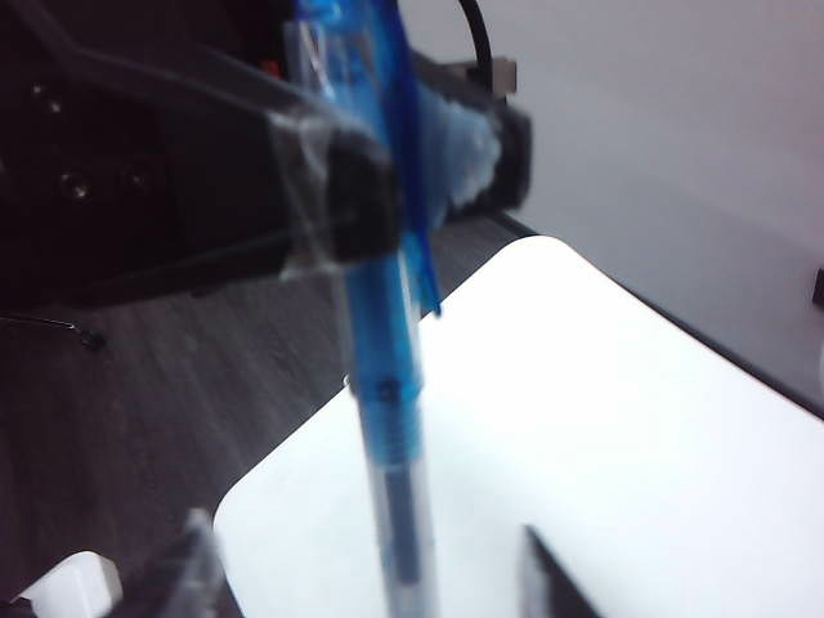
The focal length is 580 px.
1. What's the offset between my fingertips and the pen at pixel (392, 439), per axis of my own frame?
0.2 in to the right, 0.4 in up and 0.5 in forward
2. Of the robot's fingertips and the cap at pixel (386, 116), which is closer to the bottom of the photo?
the robot's fingertips
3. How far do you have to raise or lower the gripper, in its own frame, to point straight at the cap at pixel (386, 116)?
2.4 in up
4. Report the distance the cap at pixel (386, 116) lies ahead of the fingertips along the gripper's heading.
0.8 in
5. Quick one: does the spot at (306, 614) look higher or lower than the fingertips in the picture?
lower
